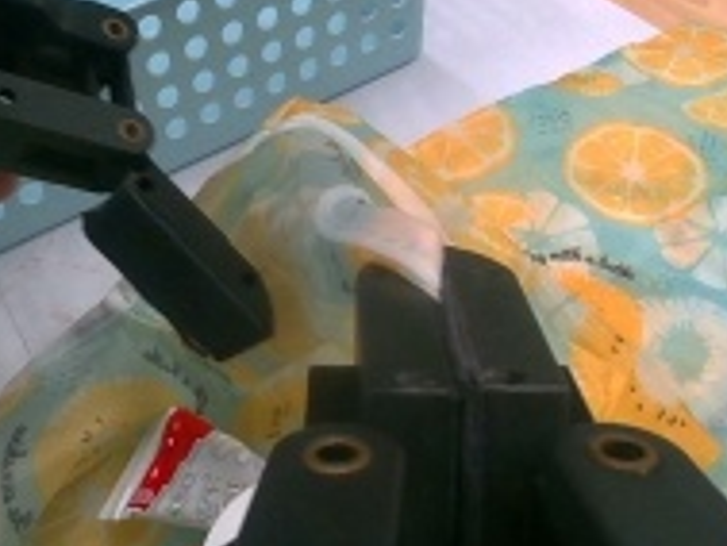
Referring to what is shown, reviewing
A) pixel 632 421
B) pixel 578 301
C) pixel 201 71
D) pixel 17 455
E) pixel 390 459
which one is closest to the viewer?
pixel 390 459

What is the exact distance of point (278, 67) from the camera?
0.328 m

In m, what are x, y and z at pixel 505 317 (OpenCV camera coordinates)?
(0.016, 0.005, 0.095)

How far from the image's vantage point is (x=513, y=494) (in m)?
0.080

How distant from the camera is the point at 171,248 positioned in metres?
0.159

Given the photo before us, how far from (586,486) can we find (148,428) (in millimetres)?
179

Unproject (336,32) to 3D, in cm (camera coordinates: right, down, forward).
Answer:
(-1.1, -9.6, 33.3)

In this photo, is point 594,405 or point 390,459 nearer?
point 390,459

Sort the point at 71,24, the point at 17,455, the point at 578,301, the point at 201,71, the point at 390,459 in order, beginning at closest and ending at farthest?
the point at 390,459 → the point at 71,24 → the point at 17,455 → the point at 578,301 → the point at 201,71

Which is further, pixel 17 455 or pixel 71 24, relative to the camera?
pixel 17 455

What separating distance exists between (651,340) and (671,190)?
0.227ft

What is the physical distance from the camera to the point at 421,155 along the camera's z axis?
0.327 m

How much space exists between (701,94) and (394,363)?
11.64 inches

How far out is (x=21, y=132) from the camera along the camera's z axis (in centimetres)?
14.6

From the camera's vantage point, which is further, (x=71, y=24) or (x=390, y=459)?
(x=71, y=24)

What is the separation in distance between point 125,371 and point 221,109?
0.441 ft

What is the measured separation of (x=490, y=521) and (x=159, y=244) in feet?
0.326

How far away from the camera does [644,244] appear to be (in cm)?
29.6

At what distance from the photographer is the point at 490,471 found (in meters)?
0.079

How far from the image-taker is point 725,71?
1.127 feet

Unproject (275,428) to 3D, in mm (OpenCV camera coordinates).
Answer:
(-22, 39, 210)

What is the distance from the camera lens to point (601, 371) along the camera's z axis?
26.3cm

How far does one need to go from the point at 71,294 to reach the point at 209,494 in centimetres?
12.8
